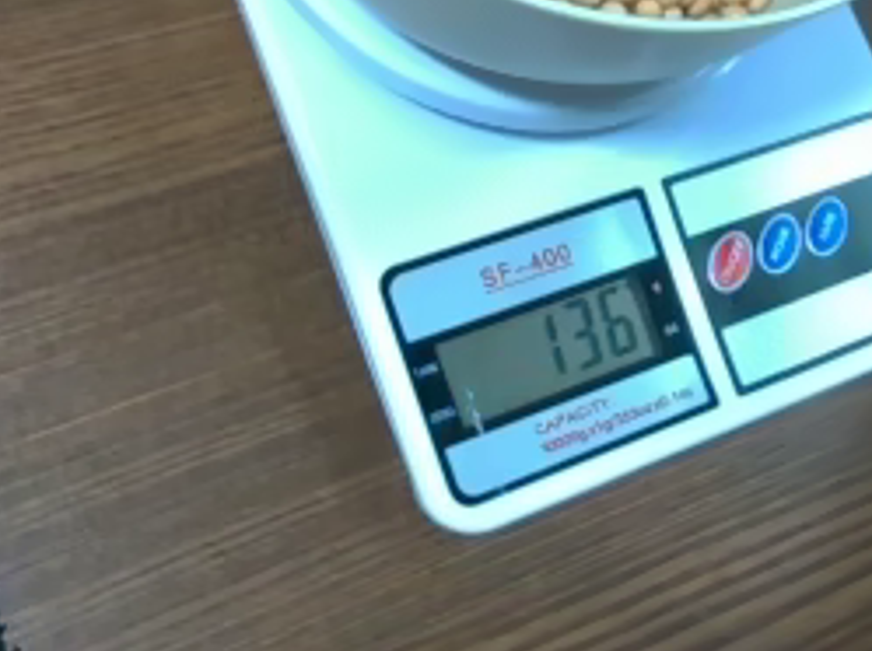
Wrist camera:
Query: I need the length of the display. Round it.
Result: 5 cm
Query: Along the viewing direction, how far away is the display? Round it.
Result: 26 cm
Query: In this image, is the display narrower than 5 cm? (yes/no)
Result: Yes
